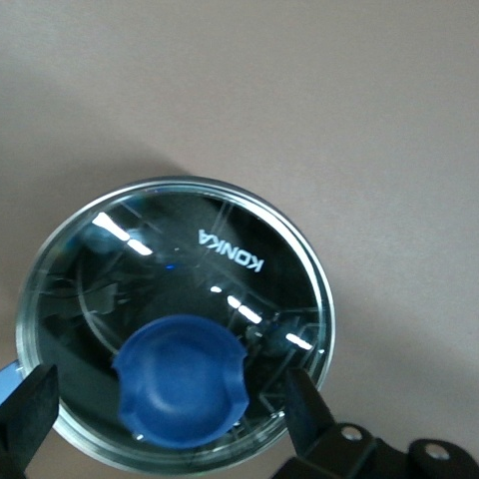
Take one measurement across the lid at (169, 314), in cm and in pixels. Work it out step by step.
Real size ≈ 15.9 cm
Opposite edges: (102, 197), (250, 456)
Apparent size = √((250 - 102)² + (456 - 197)²) = 298 px
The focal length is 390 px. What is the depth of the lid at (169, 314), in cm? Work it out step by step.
Distance = focal length × real size / apparent size = 390 × 15.9 / 298 = 20.8 cm
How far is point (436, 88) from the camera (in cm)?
27.6
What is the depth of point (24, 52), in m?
0.256
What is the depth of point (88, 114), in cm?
26.6
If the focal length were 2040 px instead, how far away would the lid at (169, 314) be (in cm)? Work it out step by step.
Distance = focal length × real size / apparent size = 2040 × 15.9 / 298 = 108.8 cm
